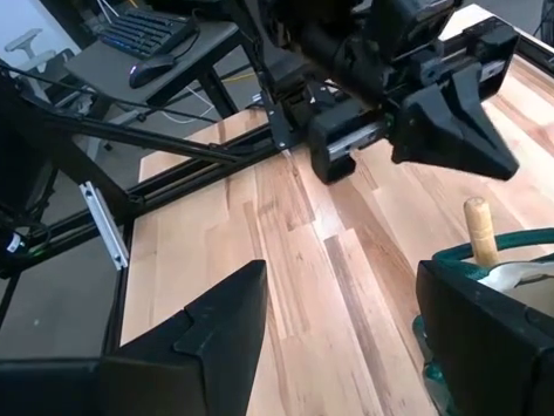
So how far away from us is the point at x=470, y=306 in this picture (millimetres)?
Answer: 74
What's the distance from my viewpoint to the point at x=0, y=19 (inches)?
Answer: 109.5
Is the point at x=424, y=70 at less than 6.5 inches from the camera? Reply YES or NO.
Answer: NO
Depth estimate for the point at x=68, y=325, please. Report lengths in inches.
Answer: 77.9
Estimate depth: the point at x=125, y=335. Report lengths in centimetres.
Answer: 55.6
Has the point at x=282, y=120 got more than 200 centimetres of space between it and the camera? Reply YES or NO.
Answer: NO
